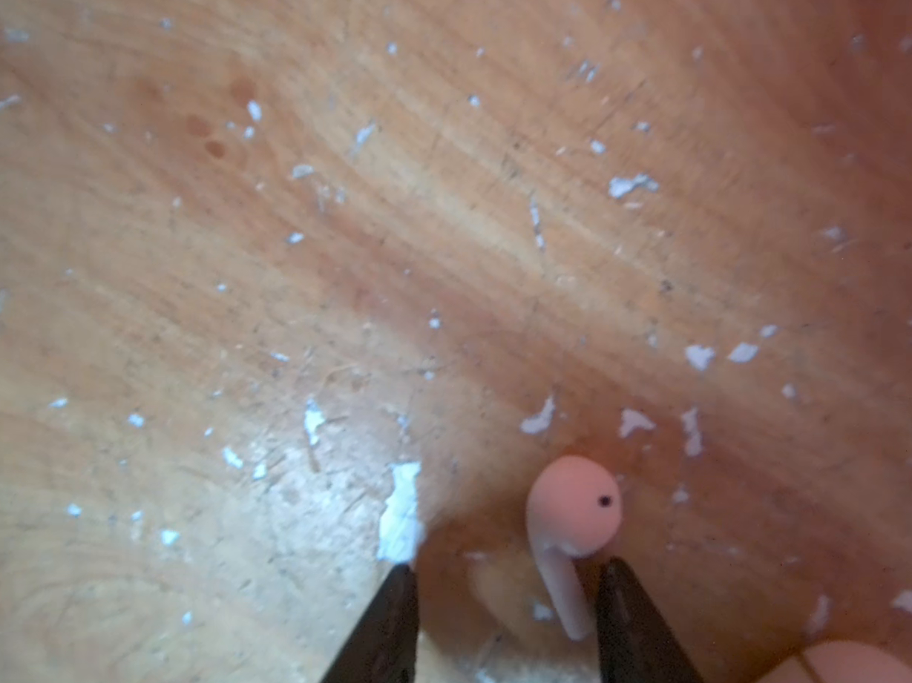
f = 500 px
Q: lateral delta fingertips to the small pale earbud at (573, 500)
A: Right: 1.1 cm.
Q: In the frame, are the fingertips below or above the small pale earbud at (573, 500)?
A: Below.
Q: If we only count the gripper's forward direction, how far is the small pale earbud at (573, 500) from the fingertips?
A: 0.6 cm.
